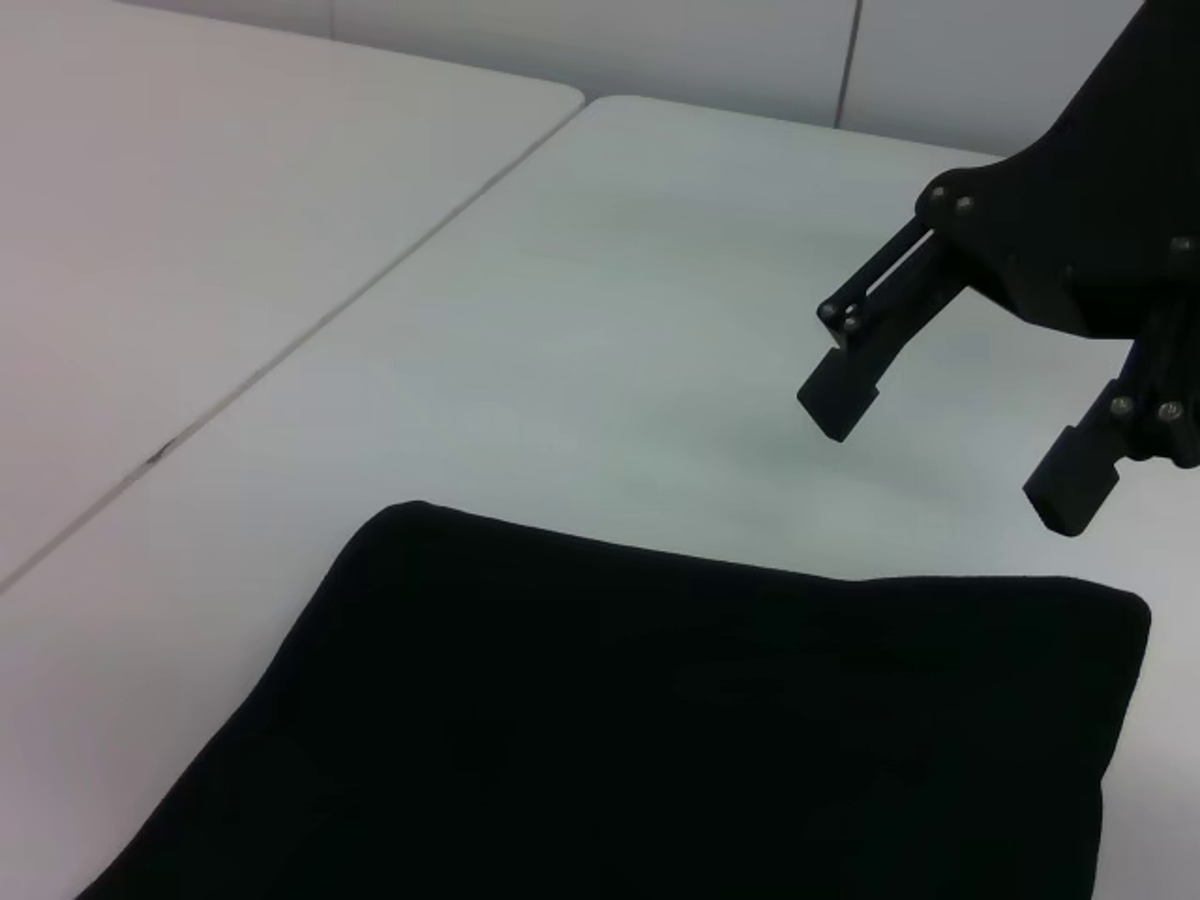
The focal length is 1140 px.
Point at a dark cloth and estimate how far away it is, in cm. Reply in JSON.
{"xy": [497, 707], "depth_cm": 33.3}
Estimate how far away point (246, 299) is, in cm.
53.3
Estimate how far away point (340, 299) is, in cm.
54.0
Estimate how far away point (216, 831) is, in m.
0.299
